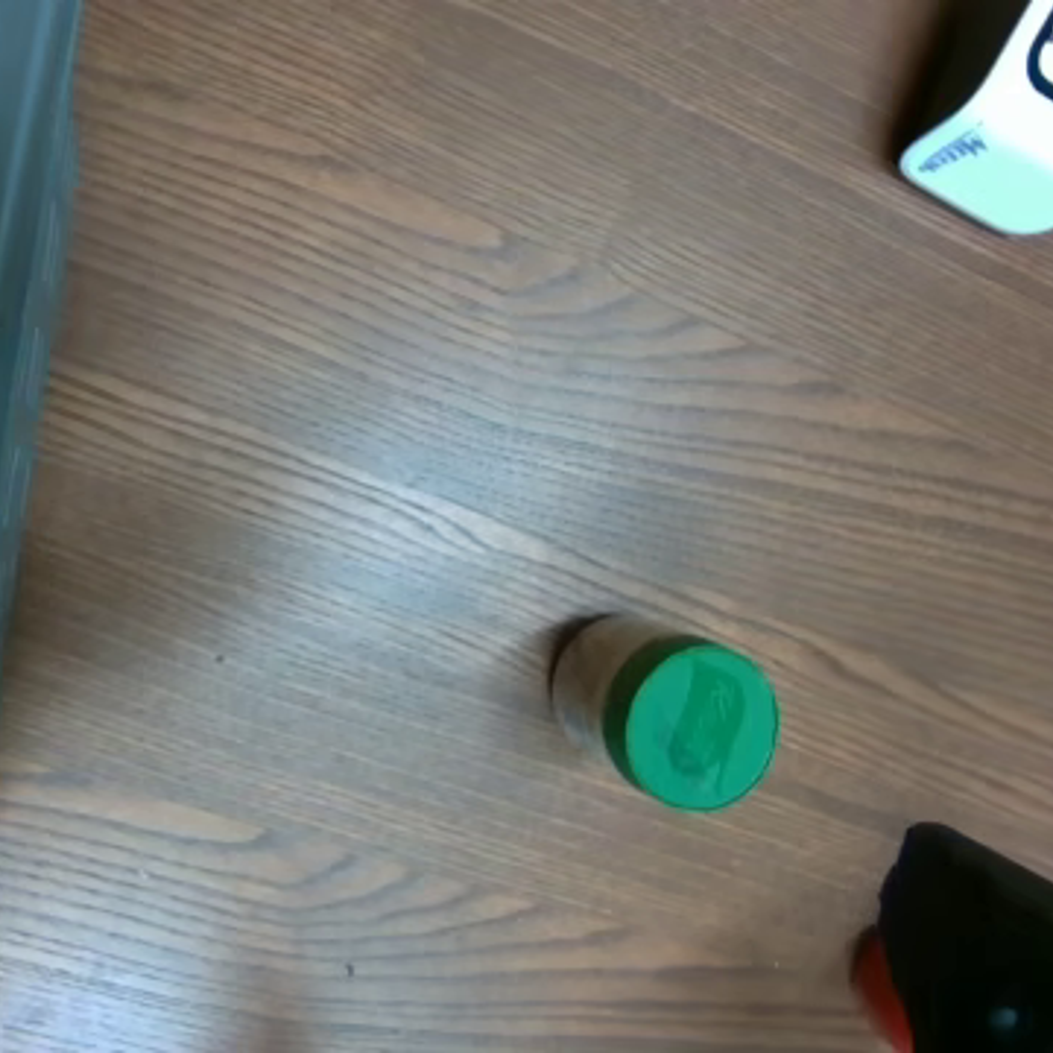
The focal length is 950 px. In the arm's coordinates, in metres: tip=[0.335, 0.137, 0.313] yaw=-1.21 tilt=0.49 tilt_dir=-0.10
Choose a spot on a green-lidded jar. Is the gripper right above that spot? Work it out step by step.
Green-lidded jar: pixel (662, 697)
Spot straight below the gripper: (254, 587)
Gap right in the picture ≈ 0.149 m
Gap up in the picture ≈ -0.036 m
Picture right, in the arm's axes = (cos(yaw), sin(yaw)) = (cos(-1.21), sin(-1.21)) = (0.353, -0.936)
Picture up, in the arm's axes = (-sin(yaw), cos(yaw)) = (0.936, 0.353)
Move = gap right · picture right + gap up · picture up = 0.149 · (0.353, -0.936) + (-0.036) · (0.936, 0.353) = (0.019, -0.152) m
Target = tip + move = (0.335, 0.137) + (0.019, -0.152) = (0.354, -0.015) m
Distance to move = √(0.019² + (-0.152)²) = 0.153 m
Lined up (within 0.02 m)? 0.153 ≥ 0.02, so no
